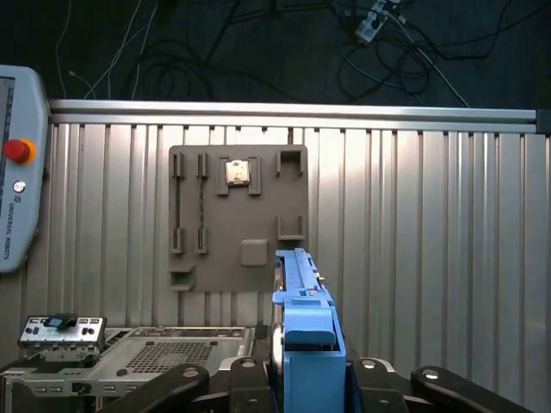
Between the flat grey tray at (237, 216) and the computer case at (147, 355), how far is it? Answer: roughly 0.216 m
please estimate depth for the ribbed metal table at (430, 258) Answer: roughly 0.515 m
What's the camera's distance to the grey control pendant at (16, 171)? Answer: roughly 0.477 m
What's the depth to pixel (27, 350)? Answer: roughly 0.381 m
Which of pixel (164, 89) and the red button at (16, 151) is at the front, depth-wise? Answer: the red button at (16, 151)
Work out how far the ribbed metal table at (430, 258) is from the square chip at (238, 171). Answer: roughly 0.316 m
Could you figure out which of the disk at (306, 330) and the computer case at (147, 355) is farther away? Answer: the computer case
